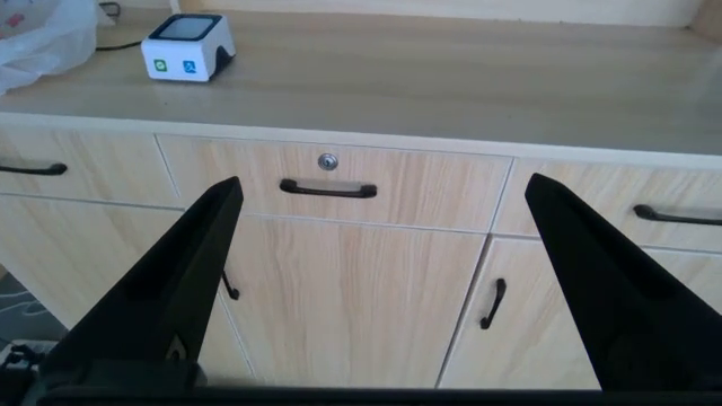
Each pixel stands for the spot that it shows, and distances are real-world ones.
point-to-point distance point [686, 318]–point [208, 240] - 106 mm
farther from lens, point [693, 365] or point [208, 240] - Point [208, 240]
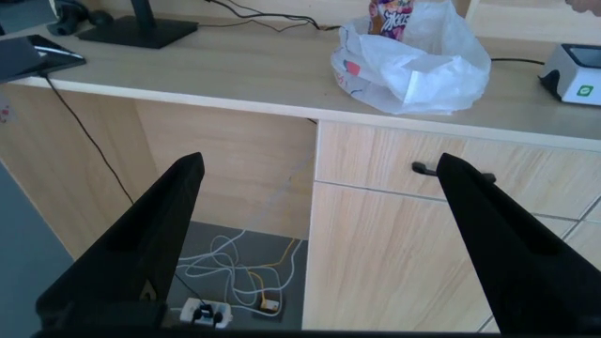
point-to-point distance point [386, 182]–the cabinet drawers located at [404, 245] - 154 mm
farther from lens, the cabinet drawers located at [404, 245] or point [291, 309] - Point [291, 309]
